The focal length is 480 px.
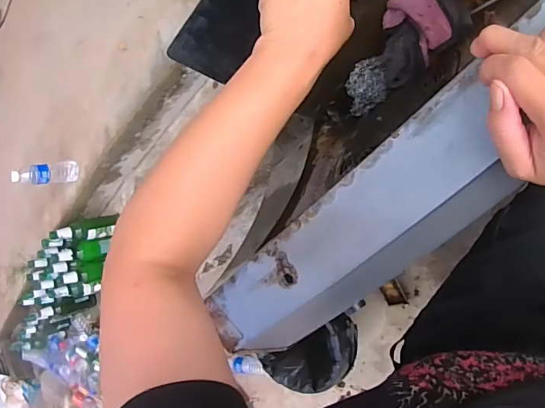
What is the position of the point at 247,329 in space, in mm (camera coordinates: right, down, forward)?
(-24, 114, 420)

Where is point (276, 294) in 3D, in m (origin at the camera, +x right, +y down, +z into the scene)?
(0.003, 0.074, 0.387)

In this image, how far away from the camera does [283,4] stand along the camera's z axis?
34.0 centimetres

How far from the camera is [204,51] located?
55.9 cm

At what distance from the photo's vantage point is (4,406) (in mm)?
2563

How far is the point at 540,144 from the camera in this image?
0.220 meters

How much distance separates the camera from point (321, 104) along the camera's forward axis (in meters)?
0.707

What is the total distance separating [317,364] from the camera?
3.489ft

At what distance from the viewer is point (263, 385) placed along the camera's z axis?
1536 millimetres

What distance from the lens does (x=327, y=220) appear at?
339mm

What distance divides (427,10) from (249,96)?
1.047ft

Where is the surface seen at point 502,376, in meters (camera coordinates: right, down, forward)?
(0.144, 0.113, 0.264)

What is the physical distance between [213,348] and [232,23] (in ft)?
1.297

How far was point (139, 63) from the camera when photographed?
1129mm
